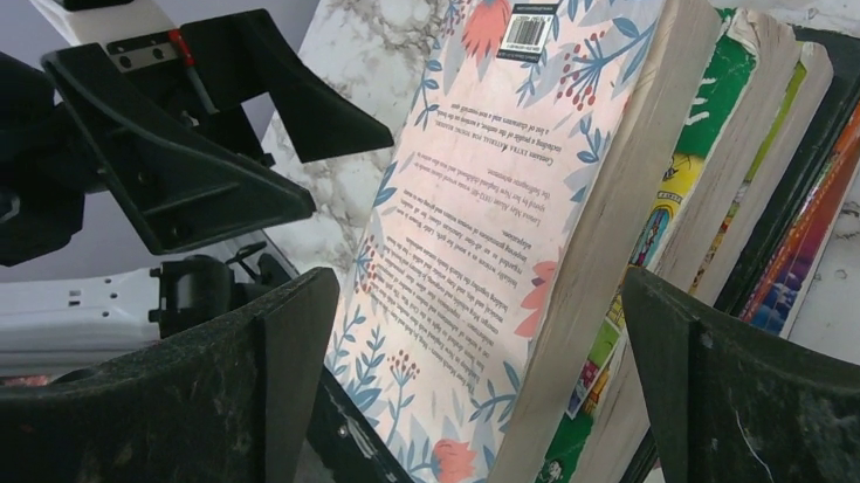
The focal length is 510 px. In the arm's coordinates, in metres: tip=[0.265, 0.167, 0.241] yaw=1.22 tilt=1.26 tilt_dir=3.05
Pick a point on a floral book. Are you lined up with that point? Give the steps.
Floral book: pixel (552, 101)
Where the gripper would land if lowered straight down: (528, 285)
Gap right in the picture ≈ 0.013 m
Gap up in the picture ≈ 0.063 m
Picture right, in the arm's axes = (cos(yaw), sin(yaw)) = (cos(1.22), sin(1.22)) = (0.344, 0.939)
Picture up, in the arm's axes = (-sin(yaw), cos(yaw)) = (-0.939, 0.344)
Move = gap right × picture right + gap up × picture up = 0.013 × (0.344, 0.939) + 0.063 × (-0.939, 0.344) = (-0.055, 0.034) m
New position = tip + move = (0.265, 0.167) + (-0.055, 0.034) = (0.210, 0.201) m
Distance to move = √((-0.055)² + 0.034²) = 0.065 m
Lined up (within 0.02 m)? 0.065 ≥ 0.02, so no
